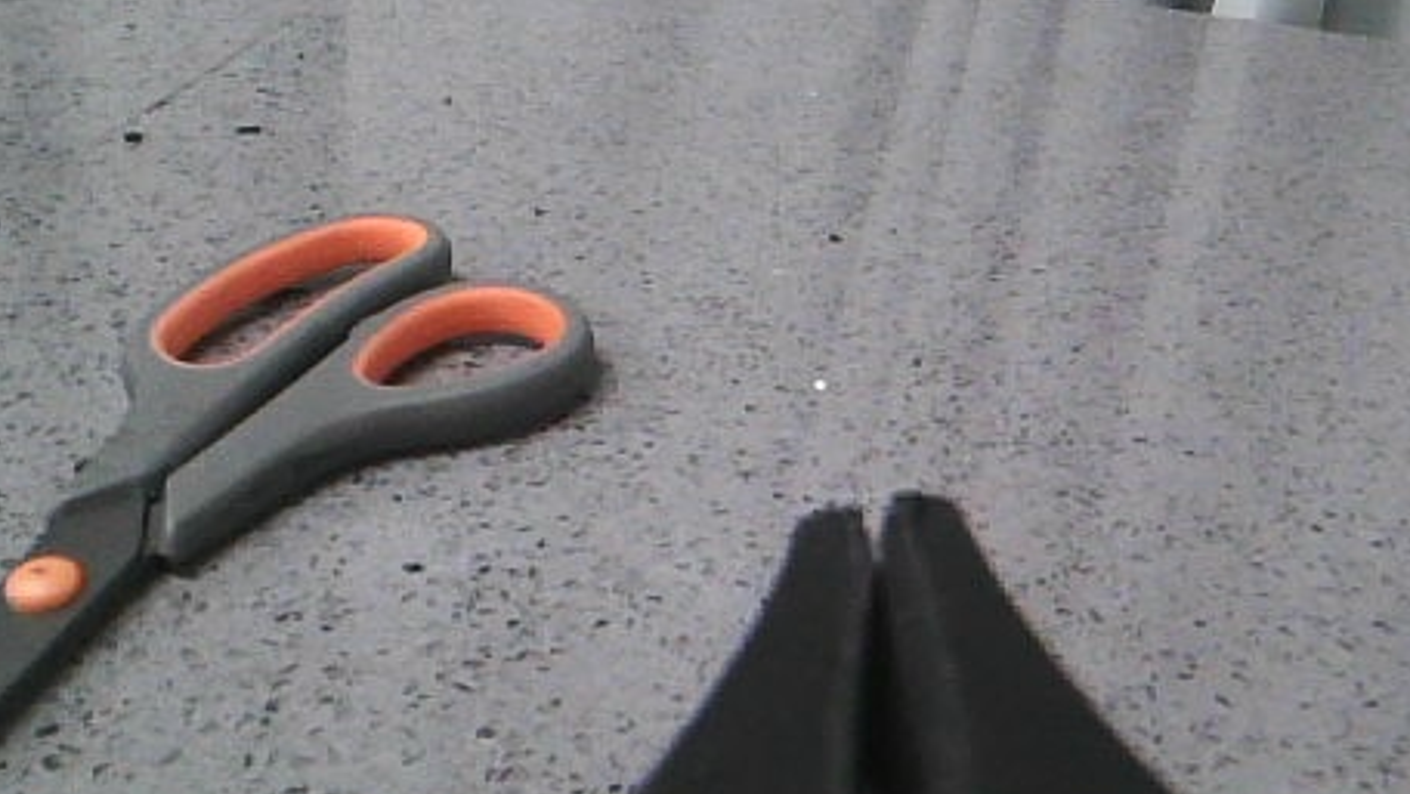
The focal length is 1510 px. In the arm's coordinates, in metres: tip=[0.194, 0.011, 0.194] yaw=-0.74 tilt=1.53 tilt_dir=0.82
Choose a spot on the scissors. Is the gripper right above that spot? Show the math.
Scissors: pixel (224, 440)
Spot straight below the gripper: below the picture
Gap right in the picture: about -0.103 m
Gap up in the picture: about 0.126 m
Picture right, in the arm's axes = (cos(yaw), sin(yaw)) = (cos(-0.74), sin(-0.74)) = (0.738, -0.674)
Picture up, in the arm's axes = (-sin(yaw), cos(yaw)) = (0.674, 0.738)
Move = gap right * picture right + gap up * picture up = -0.103 * (0.738, -0.674) + 0.126 * (0.674, 0.738) = (0.009, 0.162) m
New position = tip + move = (0.194, 0.011) + (0.009, 0.162) = (0.203, 0.173) m
Distance to move = sqrt(0.009^2 + 0.162^2) = 0.162 m
Lined up (within 0.02 m)? 0.162 >= 0.02, so no
